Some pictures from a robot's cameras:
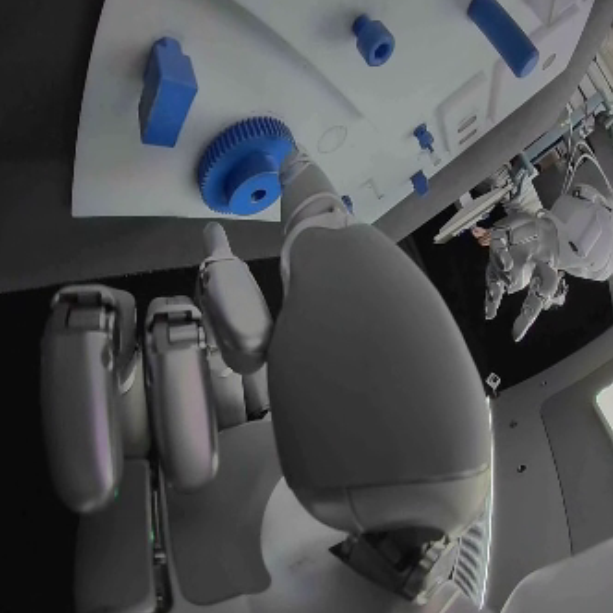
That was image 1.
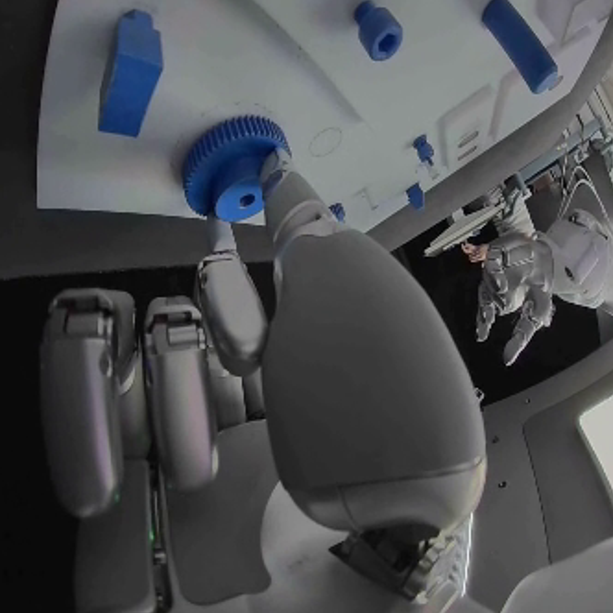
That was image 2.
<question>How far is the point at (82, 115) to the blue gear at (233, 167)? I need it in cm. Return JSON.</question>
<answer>{"value_cm": 7.0}</answer>
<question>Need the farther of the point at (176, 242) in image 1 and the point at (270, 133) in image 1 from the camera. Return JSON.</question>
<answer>{"value": "point at (176, 242) in image 1"}</answer>
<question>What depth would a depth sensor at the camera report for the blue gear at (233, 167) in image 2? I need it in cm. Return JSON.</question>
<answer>{"value_cm": 10.7}</answer>
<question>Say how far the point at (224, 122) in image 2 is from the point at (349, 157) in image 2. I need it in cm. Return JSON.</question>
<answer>{"value_cm": 10.4}</answer>
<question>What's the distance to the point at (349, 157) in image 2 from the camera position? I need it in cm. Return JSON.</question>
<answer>{"value_cm": 16.8}</answer>
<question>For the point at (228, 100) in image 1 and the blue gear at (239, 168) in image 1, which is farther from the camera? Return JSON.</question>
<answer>{"value": "blue gear at (239, 168) in image 1"}</answer>
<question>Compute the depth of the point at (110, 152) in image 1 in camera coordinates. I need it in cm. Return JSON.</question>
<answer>{"value_cm": 8.1}</answer>
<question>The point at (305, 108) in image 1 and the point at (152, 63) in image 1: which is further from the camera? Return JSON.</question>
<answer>{"value": "point at (305, 108) in image 1"}</answer>
